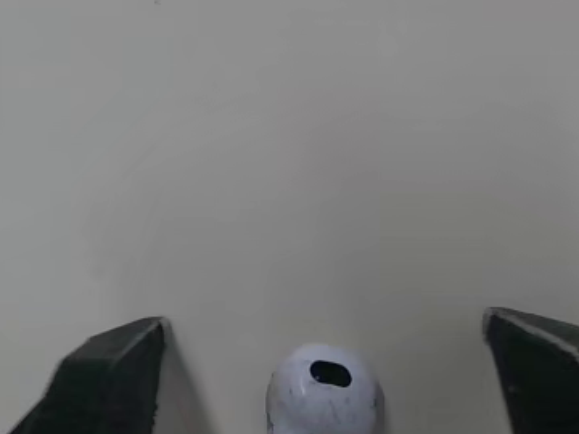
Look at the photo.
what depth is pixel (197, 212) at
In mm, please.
105 mm

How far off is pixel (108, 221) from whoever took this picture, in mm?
105 mm

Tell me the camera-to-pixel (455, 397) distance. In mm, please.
100 mm

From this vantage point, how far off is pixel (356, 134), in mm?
109 mm

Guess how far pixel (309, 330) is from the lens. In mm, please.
101 mm

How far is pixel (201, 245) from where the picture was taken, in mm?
104 mm

